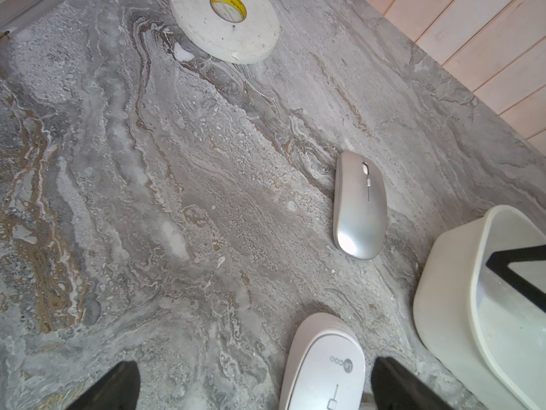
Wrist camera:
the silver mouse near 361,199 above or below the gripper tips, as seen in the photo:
above
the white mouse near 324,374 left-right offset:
right: 1.9 inches
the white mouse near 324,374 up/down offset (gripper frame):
down: 3.1 inches
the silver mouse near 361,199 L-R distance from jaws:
right: 4.1 inches
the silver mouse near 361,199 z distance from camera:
9.5 inches
